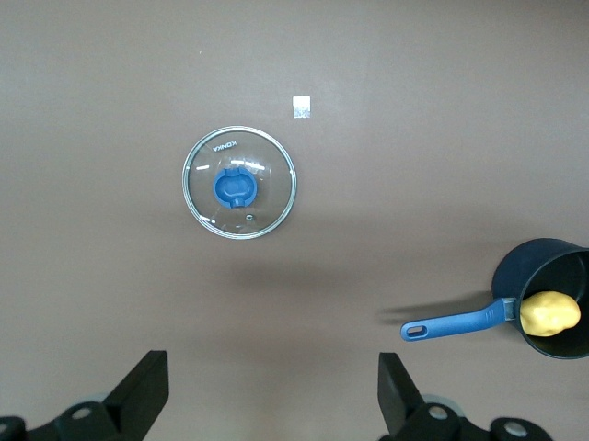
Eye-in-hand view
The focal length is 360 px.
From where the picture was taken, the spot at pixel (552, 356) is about 0.520 meters away.
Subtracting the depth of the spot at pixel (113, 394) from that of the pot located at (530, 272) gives 0.389 meters.
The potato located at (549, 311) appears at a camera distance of 0.514 meters.
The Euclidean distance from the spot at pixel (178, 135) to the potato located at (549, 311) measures 0.604 meters.
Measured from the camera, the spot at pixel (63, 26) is 0.497 meters away.
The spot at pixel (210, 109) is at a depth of 0.522 meters.
